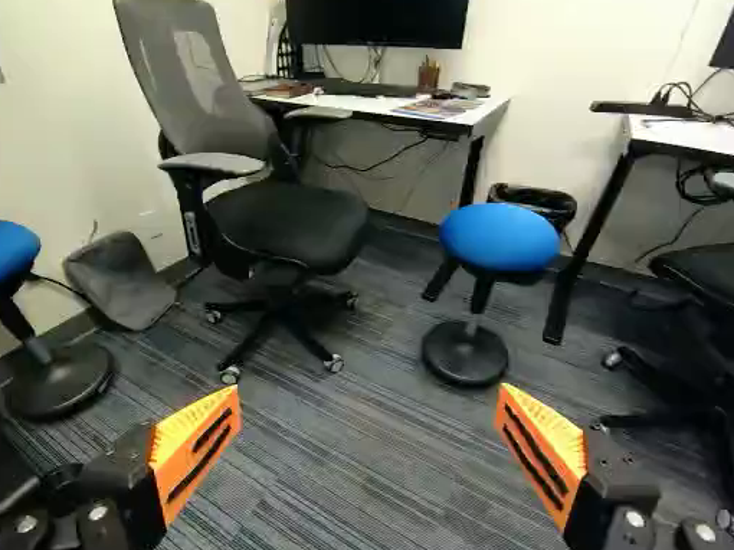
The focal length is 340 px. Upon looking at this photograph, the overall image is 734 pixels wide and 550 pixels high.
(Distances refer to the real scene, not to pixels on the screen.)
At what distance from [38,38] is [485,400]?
6.164ft

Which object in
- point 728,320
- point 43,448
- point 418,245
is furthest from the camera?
point 418,245

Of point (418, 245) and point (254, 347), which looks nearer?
point (254, 347)

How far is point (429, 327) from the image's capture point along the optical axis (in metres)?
1.490

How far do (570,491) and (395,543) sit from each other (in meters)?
0.916

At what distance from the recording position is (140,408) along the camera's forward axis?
3.650 ft

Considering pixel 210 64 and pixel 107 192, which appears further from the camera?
pixel 107 192

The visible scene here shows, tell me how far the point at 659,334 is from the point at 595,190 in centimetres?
69.0

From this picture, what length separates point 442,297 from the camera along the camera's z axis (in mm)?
1675

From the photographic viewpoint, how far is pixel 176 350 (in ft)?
4.412

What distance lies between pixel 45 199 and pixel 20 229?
0.373 metres

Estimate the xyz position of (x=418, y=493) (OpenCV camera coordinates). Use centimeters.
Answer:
(14.5, 61.5, 90.2)

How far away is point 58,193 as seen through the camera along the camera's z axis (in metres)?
1.254

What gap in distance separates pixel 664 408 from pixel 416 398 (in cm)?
86.4

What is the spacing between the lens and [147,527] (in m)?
0.103

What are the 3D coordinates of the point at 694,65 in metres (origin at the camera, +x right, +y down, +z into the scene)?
(1.160, -0.737, 1.297)

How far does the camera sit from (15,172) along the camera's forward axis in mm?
1131

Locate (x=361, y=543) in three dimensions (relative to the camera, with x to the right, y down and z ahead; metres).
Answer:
(-0.013, 0.683, 0.793)

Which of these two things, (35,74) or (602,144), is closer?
(35,74)

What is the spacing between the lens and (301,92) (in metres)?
1.677

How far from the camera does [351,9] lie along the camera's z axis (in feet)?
5.213

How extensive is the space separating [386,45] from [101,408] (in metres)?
1.826

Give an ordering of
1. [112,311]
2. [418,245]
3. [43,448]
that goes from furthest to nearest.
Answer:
[418,245] → [112,311] → [43,448]
